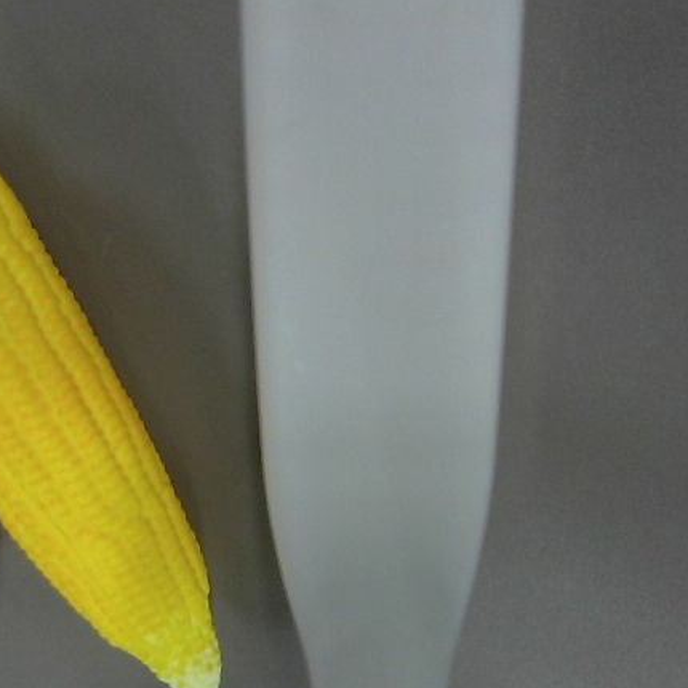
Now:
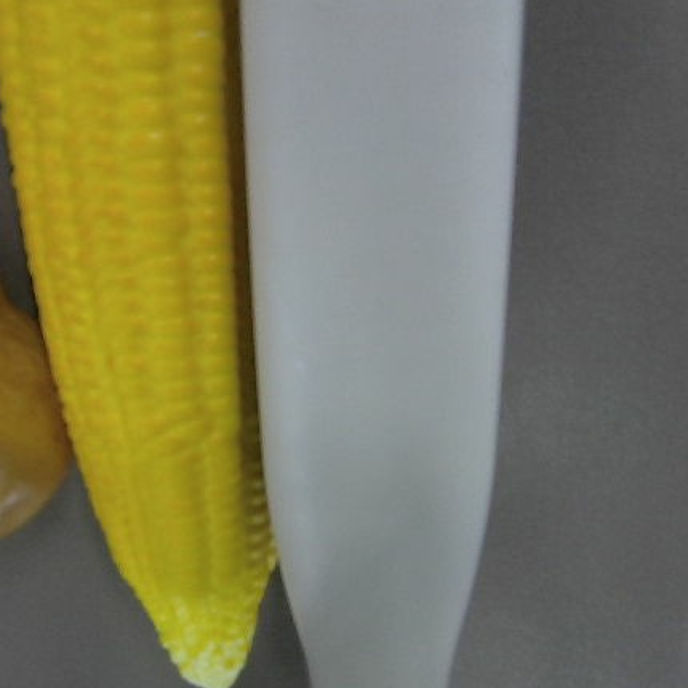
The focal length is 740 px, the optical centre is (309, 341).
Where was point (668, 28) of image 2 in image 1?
hidden
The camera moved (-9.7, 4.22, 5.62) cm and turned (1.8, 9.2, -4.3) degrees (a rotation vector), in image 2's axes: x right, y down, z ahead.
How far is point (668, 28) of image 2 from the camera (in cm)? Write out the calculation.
Same point in image 1: hidden, so can't triangulate
Depth by eye: about 14.9 cm
